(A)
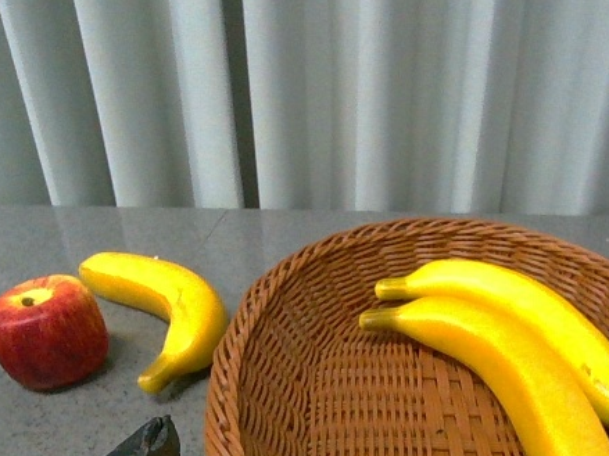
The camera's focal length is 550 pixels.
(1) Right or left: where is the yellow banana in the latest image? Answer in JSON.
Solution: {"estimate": "right"}
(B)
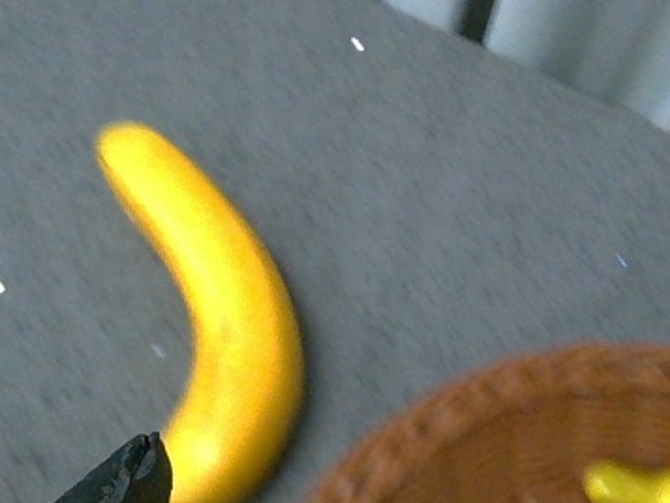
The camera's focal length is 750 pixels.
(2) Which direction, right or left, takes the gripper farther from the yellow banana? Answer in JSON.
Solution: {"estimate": "right"}
